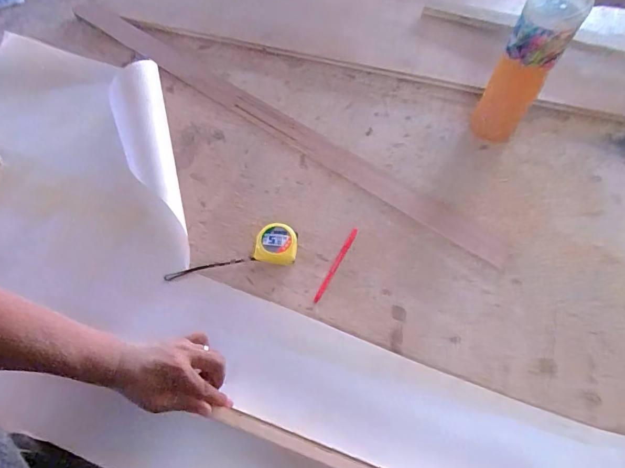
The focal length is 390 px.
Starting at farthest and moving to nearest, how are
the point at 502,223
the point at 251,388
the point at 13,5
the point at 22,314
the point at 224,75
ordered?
the point at 13,5
the point at 224,75
the point at 502,223
the point at 251,388
the point at 22,314

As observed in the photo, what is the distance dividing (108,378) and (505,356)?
0.523 meters

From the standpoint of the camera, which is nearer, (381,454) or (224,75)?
(381,454)

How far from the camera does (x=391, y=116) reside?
799 mm

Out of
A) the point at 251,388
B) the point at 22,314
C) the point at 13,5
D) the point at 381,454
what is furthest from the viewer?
the point at 13,5

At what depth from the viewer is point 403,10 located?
0.991m

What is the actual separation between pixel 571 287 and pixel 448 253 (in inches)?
7.36

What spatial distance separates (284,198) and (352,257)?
166mm

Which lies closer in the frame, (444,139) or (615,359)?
(615,359)

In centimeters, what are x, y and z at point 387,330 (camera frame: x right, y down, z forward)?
(11.0, 14.2, 58.1)

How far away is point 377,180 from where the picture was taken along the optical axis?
71.8cm

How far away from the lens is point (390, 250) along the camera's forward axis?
649 millimetres

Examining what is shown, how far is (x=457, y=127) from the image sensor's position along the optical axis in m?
0.779

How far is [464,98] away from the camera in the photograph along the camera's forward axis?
817 millimetres

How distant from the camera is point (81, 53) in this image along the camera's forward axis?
0.910 m

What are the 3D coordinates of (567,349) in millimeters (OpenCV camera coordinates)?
(362, 164, 569)

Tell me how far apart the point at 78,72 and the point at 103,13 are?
0.232 m

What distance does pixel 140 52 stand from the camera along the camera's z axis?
94.1 centimetres

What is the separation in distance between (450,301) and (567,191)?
1.019 ft

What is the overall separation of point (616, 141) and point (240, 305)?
2.487 feet

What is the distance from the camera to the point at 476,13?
95.8 centimetres

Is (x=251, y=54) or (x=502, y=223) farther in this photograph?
(x=251, y=54)

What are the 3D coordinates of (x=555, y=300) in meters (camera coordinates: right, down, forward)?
(0.368, 0.100, 0.605)
